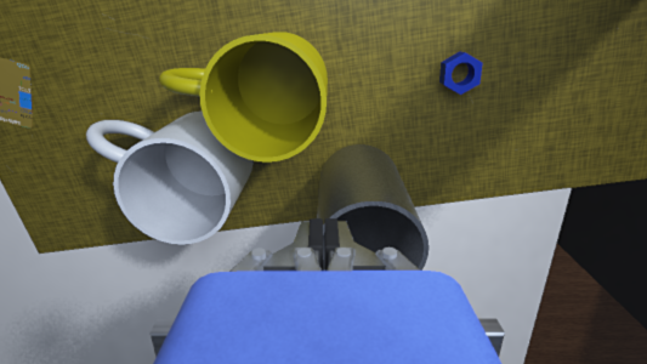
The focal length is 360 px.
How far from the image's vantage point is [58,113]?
0.294 meters

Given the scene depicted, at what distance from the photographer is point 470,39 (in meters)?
0.266

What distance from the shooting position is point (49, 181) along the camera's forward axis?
1.047 ft

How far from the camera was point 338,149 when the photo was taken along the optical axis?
0.992 ft

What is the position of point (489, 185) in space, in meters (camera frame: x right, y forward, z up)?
(0.141, 0.313, -0.002)

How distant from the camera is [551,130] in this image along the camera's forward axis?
0.960ft

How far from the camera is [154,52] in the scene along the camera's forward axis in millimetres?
273

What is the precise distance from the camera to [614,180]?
1.014 ft

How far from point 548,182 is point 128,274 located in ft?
1.309

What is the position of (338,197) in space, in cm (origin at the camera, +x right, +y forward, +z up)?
(0.9, 22.4, -0.9)

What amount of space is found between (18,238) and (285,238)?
261 millimetres

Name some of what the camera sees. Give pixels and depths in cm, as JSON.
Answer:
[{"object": "nut", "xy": [467, 80], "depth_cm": 27.0}, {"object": "mug", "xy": [259, 95], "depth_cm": 28.1}]

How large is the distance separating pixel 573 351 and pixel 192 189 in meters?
1.713

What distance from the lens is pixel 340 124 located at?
293 mm

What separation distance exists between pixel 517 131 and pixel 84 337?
48.0 cm
